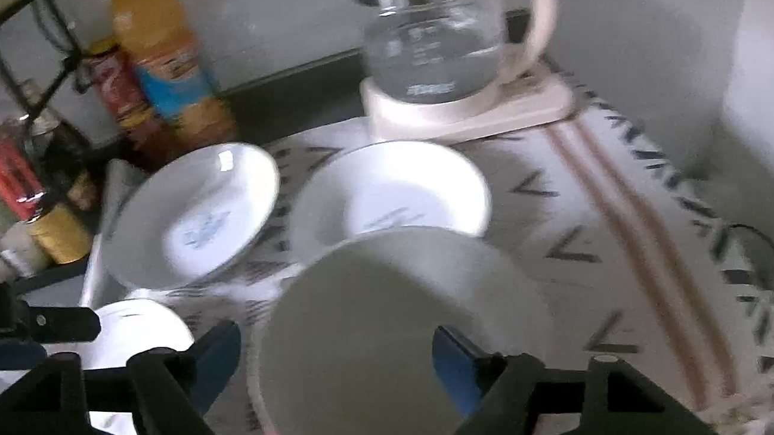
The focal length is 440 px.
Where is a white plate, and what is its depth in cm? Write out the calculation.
Pixel: (386, 183)
Opposite edges: (292, 210), (485, 180)
Size in the image = sqrt((485 - 292)^2 + (210 - 180)^2) = 195 px
Actual size: about 18.2 cm
Distance = focal length * actual size / size in the image = 440 * 18.2 / 195 = 41.1 cm
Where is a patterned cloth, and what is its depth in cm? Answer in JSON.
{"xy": [638, 270], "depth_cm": 30.7}
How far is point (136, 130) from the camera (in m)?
0.536
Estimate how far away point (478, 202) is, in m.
0.368
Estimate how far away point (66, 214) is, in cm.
44.4
